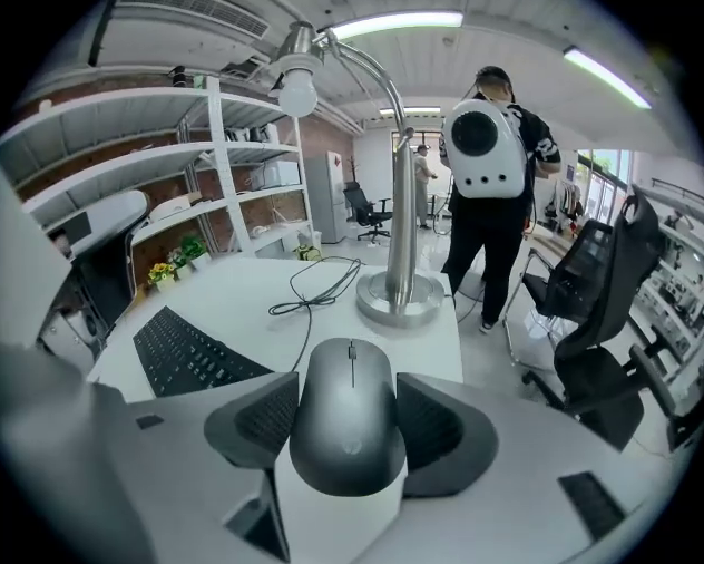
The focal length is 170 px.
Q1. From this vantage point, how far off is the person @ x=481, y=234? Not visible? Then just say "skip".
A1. 2.6 feet

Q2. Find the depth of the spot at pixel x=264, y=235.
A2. 5.0 feet

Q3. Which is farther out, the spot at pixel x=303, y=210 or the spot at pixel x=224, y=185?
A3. the spot at pixel x=303, y=210

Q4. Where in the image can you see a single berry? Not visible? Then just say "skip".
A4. skip

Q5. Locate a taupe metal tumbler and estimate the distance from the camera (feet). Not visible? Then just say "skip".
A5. skip

